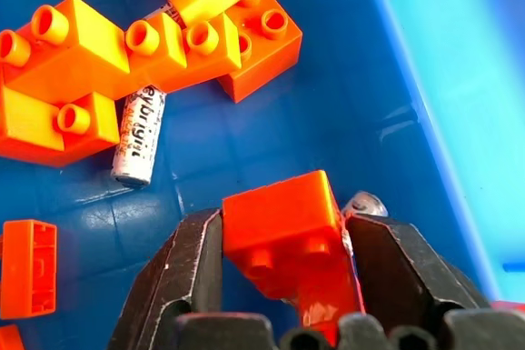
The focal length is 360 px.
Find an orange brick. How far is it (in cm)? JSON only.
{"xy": [289, 236], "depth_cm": 9.2}
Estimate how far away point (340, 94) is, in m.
0.141
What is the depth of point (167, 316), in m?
0.063
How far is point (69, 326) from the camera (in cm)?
12.2
